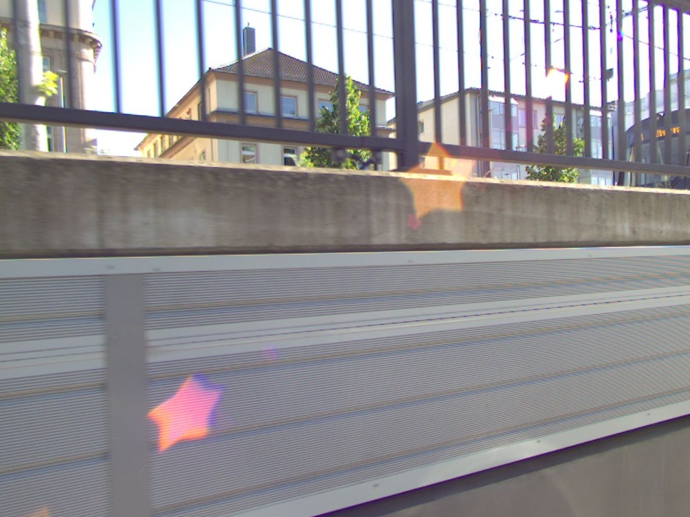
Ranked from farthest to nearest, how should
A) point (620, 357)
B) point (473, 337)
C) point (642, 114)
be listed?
point (642, 114) > point (620, 357) > point (473, 337)

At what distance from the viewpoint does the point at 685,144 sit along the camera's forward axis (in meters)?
3.27

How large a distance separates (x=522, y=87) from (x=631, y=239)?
82cm

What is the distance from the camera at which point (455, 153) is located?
2.38m

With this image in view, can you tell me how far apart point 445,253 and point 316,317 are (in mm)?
538

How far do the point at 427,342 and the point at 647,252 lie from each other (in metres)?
1.28

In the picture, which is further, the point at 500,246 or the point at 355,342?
the point at 500,246

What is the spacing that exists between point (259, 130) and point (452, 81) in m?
0.85

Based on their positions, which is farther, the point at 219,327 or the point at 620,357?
the point at 620,357

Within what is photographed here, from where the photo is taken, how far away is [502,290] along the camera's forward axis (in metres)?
2.23

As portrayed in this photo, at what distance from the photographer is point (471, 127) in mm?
2493

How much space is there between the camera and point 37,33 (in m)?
1.64

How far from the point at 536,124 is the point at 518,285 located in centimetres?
75

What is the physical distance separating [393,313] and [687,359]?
1.70 m

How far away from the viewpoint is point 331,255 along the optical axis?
76.5 inches

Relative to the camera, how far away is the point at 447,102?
2.39m

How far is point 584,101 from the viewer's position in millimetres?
2750

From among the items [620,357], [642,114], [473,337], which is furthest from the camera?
[642,114]

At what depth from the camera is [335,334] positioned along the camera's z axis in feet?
6.09

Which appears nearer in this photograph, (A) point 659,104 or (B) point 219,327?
(B) point 219,327

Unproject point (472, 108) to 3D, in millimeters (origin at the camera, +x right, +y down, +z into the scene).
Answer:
(513, -580, 2463)

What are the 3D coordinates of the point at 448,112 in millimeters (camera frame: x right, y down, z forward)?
(412, -559, 2429)

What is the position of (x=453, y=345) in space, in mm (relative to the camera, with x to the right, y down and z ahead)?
(376, 293, 2091)
